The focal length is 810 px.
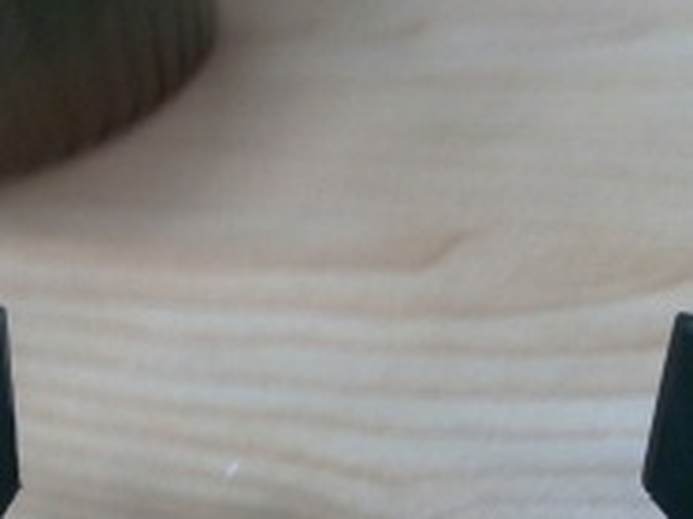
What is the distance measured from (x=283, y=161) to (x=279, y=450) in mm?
80

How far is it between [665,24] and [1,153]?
181 mm

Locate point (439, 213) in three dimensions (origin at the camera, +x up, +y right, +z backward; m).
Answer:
(0.010, 0.020, -0.182)

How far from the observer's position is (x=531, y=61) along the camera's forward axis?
22.5 centimetres

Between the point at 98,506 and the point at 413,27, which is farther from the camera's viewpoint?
the point at 413,27

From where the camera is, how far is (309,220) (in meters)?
0.179

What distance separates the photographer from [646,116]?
0.206 meters

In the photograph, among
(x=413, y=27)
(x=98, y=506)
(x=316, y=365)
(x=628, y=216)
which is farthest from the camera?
(x=413, y=27)

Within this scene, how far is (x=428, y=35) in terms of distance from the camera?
23.7cm

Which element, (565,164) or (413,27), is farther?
(413,27)

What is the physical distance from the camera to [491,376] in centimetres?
15.0

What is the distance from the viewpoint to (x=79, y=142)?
0.204 m

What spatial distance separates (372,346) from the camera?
6.10 inches

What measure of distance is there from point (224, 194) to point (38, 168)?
0.051 meters

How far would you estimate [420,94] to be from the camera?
0.216 meters

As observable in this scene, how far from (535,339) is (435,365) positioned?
20 mm

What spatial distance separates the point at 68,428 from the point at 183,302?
0.117 feet

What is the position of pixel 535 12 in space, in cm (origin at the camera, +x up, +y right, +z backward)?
(7.0, 5.3, -24.3)

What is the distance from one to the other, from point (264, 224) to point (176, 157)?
0.035m

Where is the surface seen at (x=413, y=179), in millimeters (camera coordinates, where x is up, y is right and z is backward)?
(18, 15, -190)

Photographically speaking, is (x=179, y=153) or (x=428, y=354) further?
(x=179, y=153)

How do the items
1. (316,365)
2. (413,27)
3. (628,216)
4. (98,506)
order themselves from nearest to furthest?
(98,506) < (316,365) < (628,216) < (413,27)

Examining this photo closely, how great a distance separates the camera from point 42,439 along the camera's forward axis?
140mm
